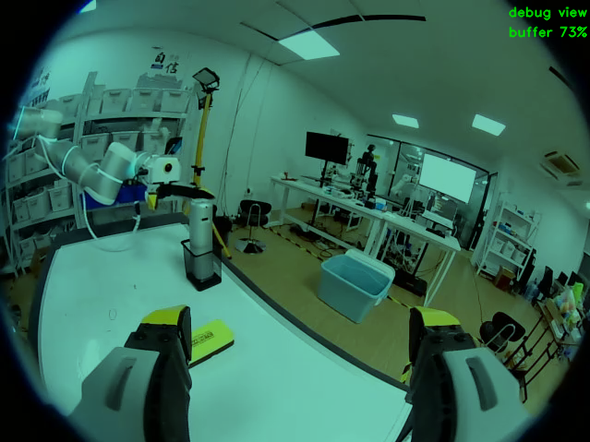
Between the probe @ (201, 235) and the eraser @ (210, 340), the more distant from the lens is the probe.
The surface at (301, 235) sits 2.82m from the camera.
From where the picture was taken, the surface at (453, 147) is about 3.70m away.
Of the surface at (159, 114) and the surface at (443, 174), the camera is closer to the surface at (159, 114).
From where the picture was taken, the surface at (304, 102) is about 3.18m away.
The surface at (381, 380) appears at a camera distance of 0.23m.
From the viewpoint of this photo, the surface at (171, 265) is 0.44m away.
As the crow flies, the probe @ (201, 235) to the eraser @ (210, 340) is 0.21m.
